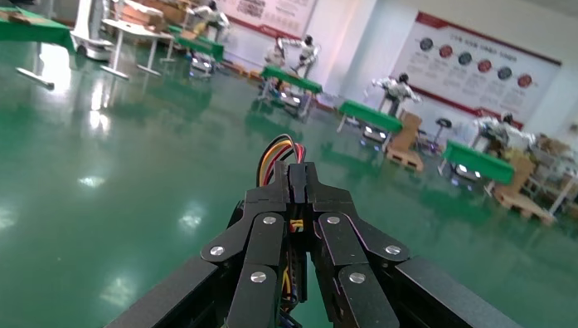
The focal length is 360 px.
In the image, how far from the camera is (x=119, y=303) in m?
1.663

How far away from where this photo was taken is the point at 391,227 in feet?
13.510

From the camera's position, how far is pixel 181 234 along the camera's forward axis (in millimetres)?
2346

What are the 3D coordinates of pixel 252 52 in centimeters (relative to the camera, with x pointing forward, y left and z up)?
(986.4, 100.9, 303.1)

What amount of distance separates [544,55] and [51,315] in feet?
34.755

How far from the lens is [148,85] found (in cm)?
554.9

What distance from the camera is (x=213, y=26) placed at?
9321mm

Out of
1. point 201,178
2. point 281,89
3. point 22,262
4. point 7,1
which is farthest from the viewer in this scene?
point 281,89

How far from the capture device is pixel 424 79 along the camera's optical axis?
9.367 meters

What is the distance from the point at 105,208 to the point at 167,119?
7.392ft

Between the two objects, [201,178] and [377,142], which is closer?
[201,178]

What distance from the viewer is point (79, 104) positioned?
3770 millimetres

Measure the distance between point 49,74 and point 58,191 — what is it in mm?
2798

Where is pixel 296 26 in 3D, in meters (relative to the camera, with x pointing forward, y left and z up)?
(9.663, -0.184, 3.658)

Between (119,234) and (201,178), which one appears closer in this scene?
(119,234)

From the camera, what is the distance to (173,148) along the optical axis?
11.993 feet

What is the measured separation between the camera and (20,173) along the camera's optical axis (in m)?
2.282

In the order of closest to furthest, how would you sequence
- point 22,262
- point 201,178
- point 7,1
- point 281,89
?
1. point 22,262
2. point 201,178
3. point 7,1
4. point 281,89

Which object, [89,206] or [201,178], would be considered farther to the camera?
[201,178]

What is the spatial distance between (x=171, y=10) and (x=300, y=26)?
11.024ft

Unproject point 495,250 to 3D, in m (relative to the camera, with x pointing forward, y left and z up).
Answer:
(4.545, -2.538, -1.065)

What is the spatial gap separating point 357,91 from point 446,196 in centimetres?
464.0

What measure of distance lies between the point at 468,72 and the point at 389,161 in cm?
415.5
